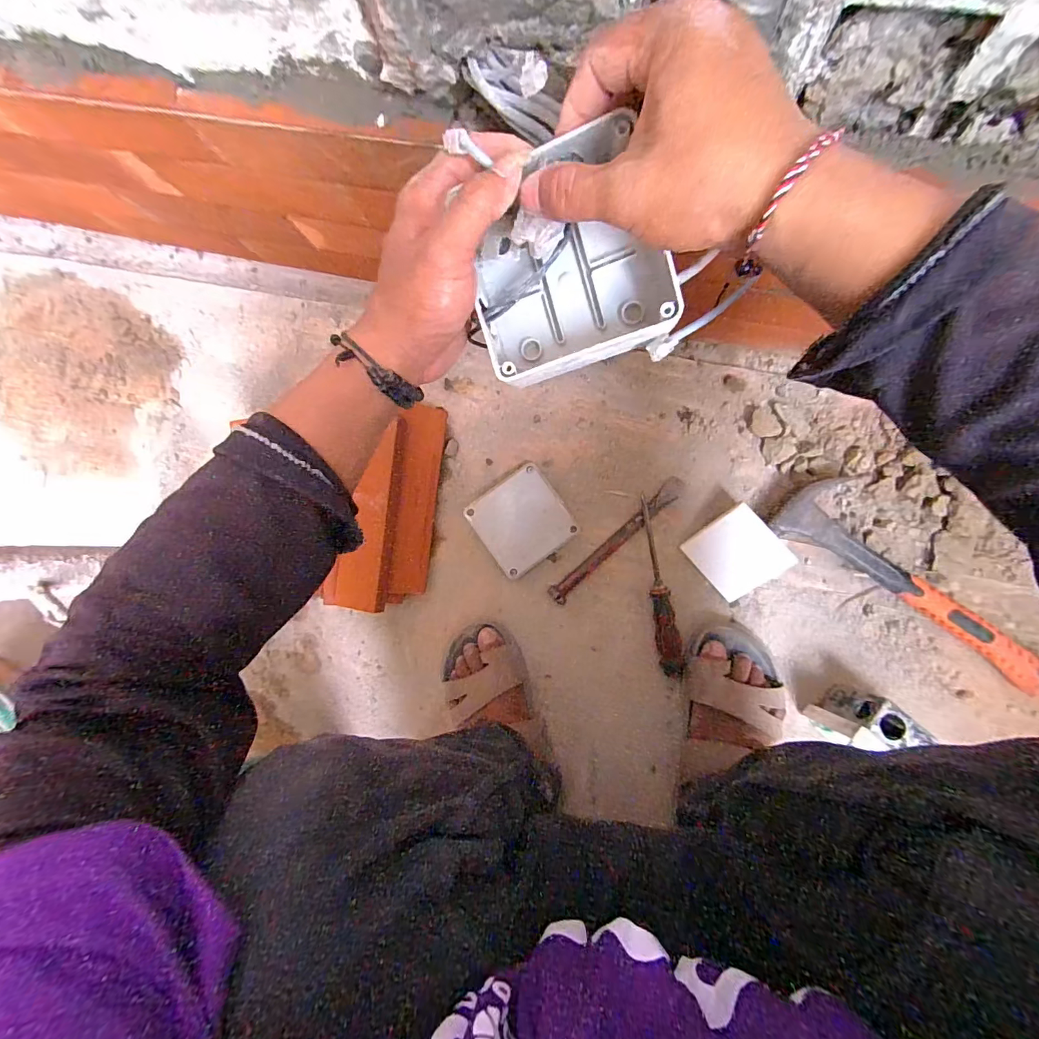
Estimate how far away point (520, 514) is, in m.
0.516
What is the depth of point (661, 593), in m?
0.495
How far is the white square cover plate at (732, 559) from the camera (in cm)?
49.8
